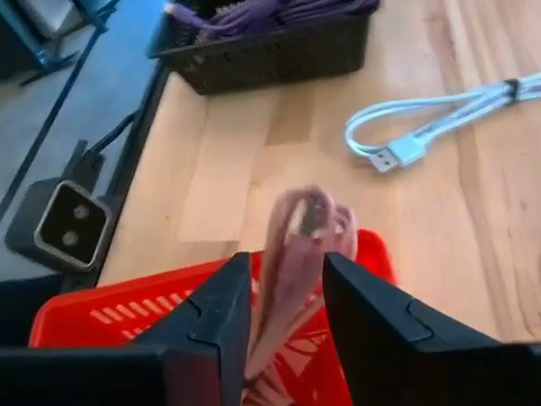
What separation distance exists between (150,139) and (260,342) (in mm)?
217

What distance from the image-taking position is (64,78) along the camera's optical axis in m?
2.139

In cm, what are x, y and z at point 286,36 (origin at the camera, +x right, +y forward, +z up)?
(1.0, 23.7, 10.7)

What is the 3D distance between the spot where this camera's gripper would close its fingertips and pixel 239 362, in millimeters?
35

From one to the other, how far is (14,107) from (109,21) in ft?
2.682

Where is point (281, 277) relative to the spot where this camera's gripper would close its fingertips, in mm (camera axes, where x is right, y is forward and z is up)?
(-3, 8, -5)

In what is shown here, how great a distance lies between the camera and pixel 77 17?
99.21 inches

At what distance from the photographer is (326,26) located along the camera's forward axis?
0.230 meters

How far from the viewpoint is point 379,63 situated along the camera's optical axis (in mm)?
259

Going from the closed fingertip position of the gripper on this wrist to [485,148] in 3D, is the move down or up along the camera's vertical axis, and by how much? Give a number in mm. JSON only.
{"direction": "up", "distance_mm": 49}

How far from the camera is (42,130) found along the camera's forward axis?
1913 mm

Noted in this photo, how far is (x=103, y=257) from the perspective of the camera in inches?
9.22

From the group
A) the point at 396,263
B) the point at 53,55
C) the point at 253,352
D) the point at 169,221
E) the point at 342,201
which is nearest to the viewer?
the point at 253,352

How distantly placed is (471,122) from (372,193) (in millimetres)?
71

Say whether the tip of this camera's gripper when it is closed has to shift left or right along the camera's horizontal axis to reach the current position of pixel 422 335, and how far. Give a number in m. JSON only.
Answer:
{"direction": "right", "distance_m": 0.019}

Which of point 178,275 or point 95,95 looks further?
point 95,95

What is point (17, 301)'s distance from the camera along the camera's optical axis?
556mm

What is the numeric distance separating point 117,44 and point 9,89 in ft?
2.626

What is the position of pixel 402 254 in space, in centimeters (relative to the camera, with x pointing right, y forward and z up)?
(6.6, 18.6, -2.6)

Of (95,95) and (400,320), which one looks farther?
(95,95)

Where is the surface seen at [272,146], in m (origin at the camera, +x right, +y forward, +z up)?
(0.001, 0.248, 0.038)

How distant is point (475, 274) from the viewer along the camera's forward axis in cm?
17.1

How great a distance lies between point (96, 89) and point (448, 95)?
2122 millimetres

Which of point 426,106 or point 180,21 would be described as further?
point 180,21

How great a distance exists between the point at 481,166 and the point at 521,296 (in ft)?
0.229

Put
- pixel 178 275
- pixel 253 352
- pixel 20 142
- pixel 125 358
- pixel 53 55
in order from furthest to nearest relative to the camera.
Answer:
pixel 53 55
pixel 20 142
pixel 178 275
pixel 253 352
pixel 125 358

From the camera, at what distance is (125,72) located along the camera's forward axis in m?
1.971
